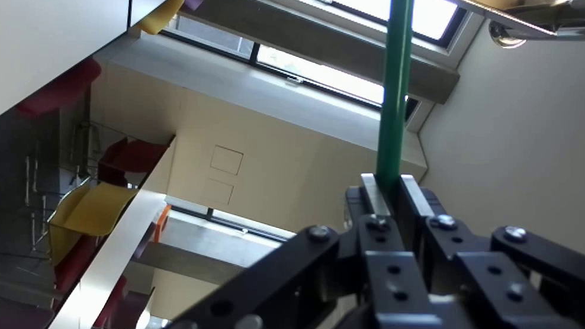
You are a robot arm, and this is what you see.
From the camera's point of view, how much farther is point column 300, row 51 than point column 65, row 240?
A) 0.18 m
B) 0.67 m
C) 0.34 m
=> B
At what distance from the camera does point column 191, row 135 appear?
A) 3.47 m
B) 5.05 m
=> A
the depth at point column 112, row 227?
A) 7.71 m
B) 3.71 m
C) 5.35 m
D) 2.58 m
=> D
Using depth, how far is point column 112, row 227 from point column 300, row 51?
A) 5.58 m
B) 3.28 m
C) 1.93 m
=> C
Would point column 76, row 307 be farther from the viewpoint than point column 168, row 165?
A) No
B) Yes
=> A
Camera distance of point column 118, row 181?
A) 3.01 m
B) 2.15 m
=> A
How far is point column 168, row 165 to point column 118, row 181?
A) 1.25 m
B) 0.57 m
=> B
